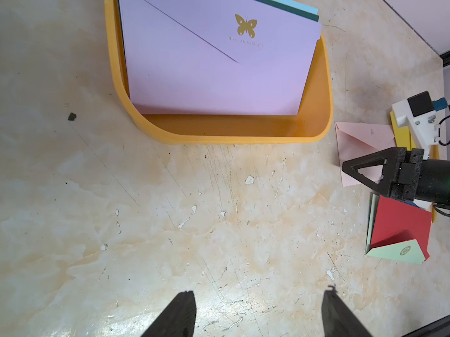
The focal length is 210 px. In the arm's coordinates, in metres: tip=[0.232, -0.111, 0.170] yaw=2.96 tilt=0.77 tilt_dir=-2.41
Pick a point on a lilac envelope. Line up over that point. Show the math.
Lilac envelope: at (210, 73)
Going straight down, the gripper lands at: (178, 248)
Offset right in the image: about 0.018 m
Offset up in the image: about 0.172 m
Image right, in the arm's axes = (cos(yaw), sin(yaw)) = (cos(2.96), sin(2.96)) = (-0.984, 0.181)
Image up, in the arm's axes = (-sin(yaw), cos(yaw)) = (-0.181, -0.984)
Move = offset right * image right + offset up * image up = 0.018 * (-0.984, 0.181) + 0.172 * (-0.181, -0.984) = (-0.049, -0.166) m
Goal = tip + move = (0.232, -0.111) + (-0.049, -0.166) = (0.183, -0.277) m
Distance to move = sqrt((-0.049)^2 + (-0.166)^2) = 0.173 m
Lined up before moving (within 0.02 m)? 0.173 >= 0.02, so no
